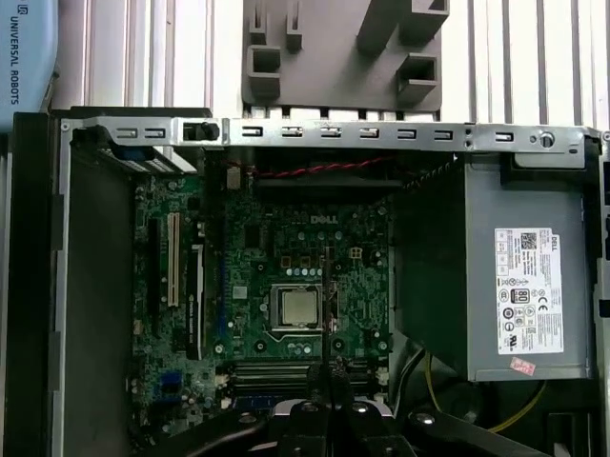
Prompt: Checking: how far is the spot at 533,160 from the spot at 117,121?
A: 5.6 inches
B: 9.5 inches
C: 3.3 inches
Response: B: 9.5 inches

Prompt: Compared with the socket at pixel 297,307, is the power supply at pixel 505,276 closer to the camera?
A: Yes
B: No
Response: A: Yes

Prompt: camera to the spot at 573,114 distance pls
A: 25.3 inches
B: 9.8 inches
C: 6.1 inches
D: 15.8 inches
Response: D: 15.8 inches

Prompt: Distance of the spot at 199,103 from the lens?
A: 14.9 inches
B: 9.3 inches
Response: A: 14.9 inches

Prompt: How far is it from the power supply at pixel 505,276 over to the socket at pixel 297,307?
A: 4.0 inches
B: 7.4 inches
Response: B: 7.4 inches

